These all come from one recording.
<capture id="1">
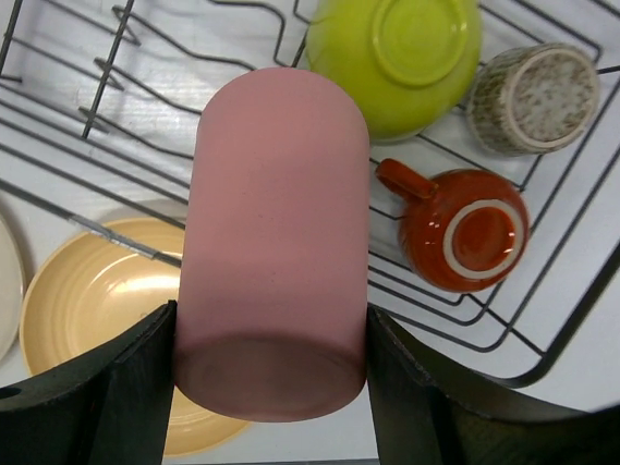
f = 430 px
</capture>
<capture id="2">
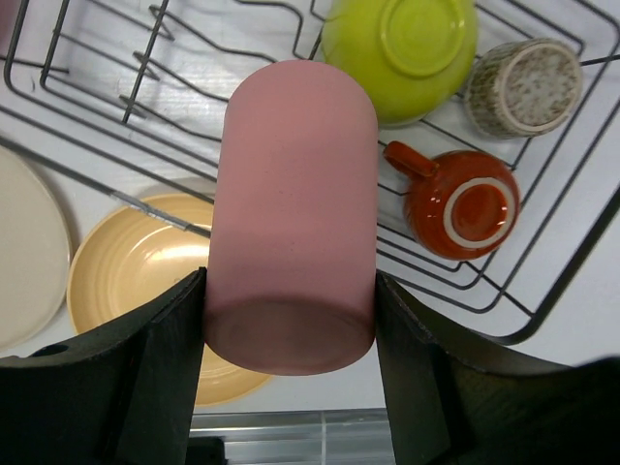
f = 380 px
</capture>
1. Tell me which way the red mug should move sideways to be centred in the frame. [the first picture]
left
